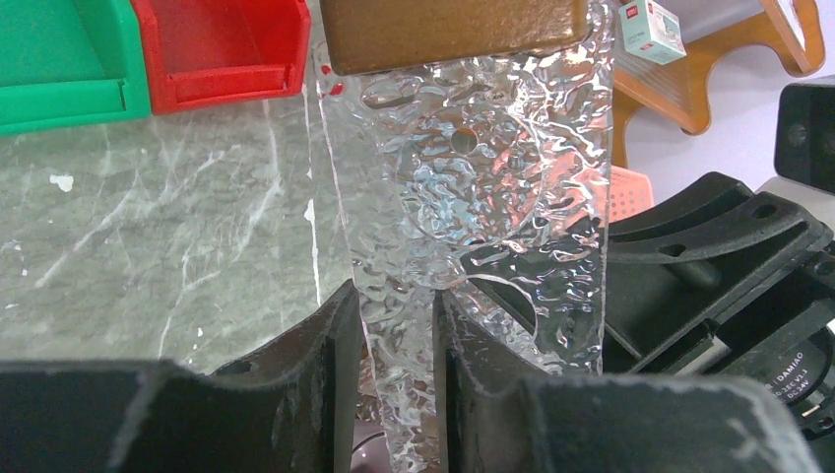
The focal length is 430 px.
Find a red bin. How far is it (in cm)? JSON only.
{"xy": [224, 46], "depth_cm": 35.5}
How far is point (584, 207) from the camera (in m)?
0.11
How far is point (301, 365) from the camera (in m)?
0.07
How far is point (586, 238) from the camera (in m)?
0.12
